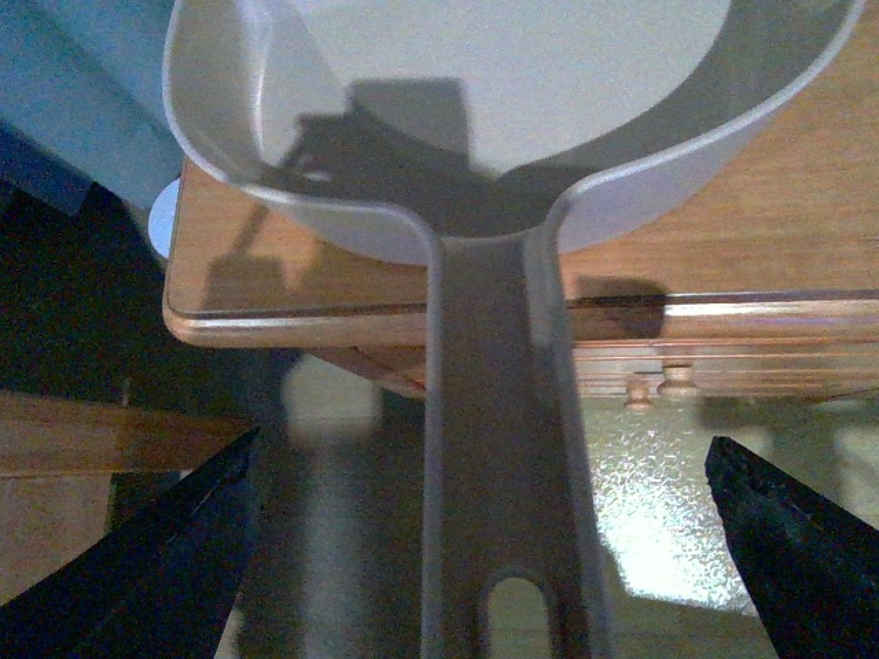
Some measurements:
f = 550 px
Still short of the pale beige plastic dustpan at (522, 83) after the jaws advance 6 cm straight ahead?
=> yes
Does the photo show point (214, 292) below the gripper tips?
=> no
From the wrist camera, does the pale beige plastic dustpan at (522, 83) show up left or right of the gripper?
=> right
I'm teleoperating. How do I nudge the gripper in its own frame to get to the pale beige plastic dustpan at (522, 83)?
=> right: 2.3 cm, up: 4.9 cm, forward: 14.9 cm
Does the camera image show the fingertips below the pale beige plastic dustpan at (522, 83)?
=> yes
